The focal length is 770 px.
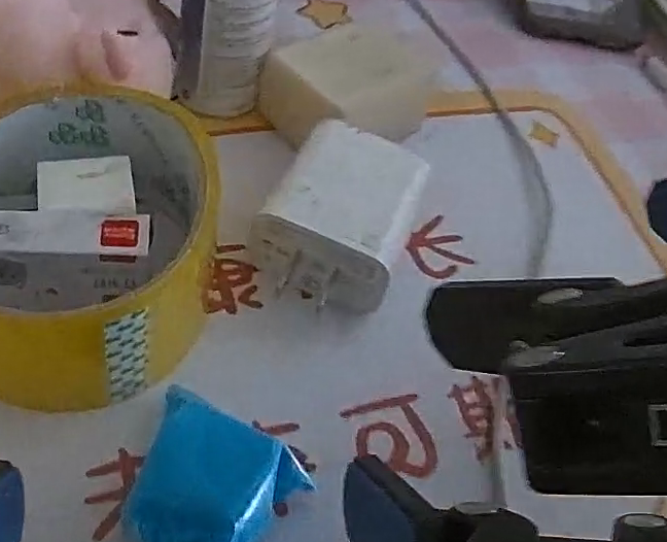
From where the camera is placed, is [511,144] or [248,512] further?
[511,144]

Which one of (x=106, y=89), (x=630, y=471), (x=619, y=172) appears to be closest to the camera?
(x=630, y=471)

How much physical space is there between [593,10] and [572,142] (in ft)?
0.319

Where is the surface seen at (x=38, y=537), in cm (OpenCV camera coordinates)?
(-7.1, 6.6, 17.2)

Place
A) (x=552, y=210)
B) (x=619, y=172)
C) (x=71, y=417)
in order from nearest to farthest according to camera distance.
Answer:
(x=71, y=417)
(x=552, y=210)
(x=619, y=172)

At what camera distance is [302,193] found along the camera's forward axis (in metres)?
0.223

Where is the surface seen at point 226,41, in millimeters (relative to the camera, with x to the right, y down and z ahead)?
(-34, -77, 249)

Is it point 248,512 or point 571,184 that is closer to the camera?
point 248,512

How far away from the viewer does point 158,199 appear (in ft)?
0.717

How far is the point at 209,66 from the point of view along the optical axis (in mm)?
258

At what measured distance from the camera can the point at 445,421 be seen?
0.712ft

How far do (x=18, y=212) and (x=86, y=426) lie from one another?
0.061 metres

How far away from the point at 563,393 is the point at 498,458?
113mm

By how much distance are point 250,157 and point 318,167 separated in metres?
0.045

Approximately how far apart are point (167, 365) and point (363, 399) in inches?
2.21

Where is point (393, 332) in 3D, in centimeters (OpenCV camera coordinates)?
(1.8, 1.8, 23.2)

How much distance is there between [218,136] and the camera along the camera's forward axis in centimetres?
27.0

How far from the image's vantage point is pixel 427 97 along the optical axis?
281 millimetres

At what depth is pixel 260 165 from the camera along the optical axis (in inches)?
10.41

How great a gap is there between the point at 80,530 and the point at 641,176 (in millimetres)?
256

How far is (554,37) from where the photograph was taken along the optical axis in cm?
36.2

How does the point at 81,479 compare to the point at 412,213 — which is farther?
the point at 412,213

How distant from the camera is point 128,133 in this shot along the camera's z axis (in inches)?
8.72
